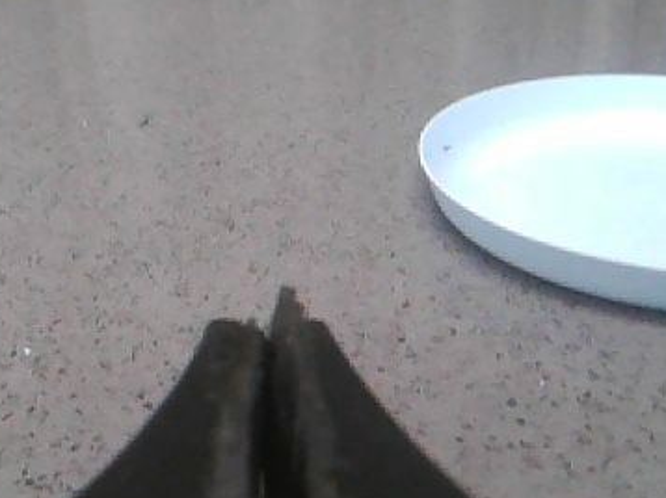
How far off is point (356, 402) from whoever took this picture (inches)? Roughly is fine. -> 4 inches
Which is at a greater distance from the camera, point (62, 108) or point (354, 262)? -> point (62, 108)
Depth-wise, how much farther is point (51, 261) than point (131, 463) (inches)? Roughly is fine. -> 10 inches
